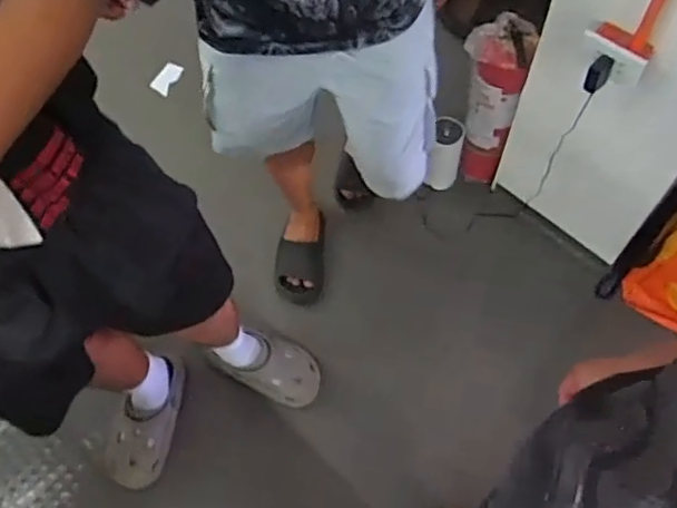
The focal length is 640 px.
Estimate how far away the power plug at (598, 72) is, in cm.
110.3
